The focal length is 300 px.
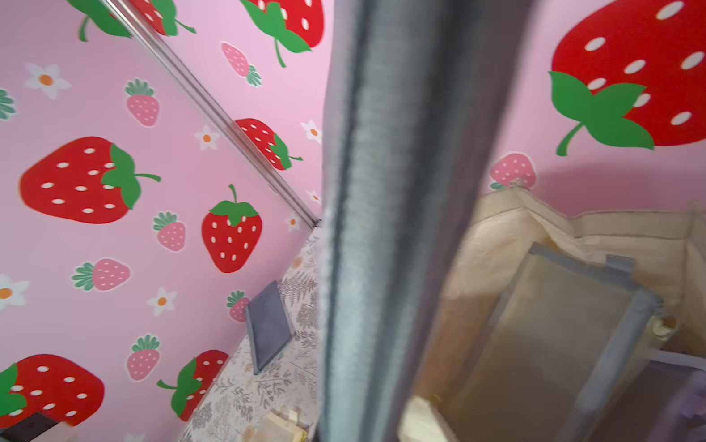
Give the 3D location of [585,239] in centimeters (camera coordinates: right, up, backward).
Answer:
(21.1, -1.5, -27.3)

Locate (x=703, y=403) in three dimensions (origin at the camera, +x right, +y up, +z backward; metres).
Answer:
(0.278, -0.135, -0.242)

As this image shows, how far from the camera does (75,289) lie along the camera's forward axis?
0.62 meters

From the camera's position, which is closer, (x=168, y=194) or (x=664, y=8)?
(x=664, y=8)

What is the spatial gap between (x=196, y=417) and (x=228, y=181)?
545 mm

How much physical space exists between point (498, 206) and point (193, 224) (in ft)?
2.35

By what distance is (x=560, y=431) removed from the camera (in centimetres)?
26.4

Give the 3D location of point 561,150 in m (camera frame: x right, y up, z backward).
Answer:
(0.269, 0.085, -0.384)

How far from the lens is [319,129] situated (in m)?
0.63

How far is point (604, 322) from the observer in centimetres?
27.3

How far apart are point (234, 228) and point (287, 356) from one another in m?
0.36

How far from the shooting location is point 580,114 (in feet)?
1.12

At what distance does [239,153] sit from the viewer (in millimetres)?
835

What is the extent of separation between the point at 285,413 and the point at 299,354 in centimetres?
10.7

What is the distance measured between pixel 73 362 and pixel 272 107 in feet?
2.12

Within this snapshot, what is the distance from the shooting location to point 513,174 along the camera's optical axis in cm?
45.3

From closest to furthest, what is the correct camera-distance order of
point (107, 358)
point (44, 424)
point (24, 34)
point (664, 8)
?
1. point (664, 8)
2. point (44, 424)
3. point (24, 34)
4. point (107, 358)

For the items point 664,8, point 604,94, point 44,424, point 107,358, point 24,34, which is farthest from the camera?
point 107,358

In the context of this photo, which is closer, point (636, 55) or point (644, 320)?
point (644, 320)

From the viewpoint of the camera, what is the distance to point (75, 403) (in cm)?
63.4

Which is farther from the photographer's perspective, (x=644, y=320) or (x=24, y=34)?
(x=24, y=34)

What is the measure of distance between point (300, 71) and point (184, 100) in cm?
38.2

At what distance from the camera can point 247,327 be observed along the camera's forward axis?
0.81 m
